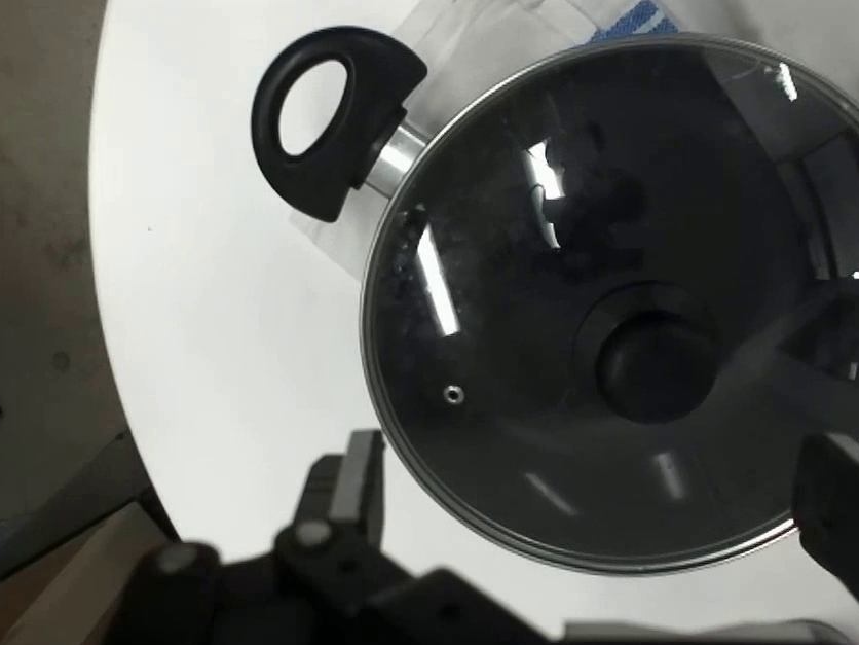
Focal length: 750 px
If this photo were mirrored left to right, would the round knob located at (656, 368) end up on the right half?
No

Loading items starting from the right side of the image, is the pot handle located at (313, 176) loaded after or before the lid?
After

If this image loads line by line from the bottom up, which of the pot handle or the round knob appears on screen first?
The round knob

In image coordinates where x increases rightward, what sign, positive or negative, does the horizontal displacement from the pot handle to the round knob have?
Positive

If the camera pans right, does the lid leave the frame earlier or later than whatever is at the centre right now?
Later

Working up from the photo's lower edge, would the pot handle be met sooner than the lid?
No

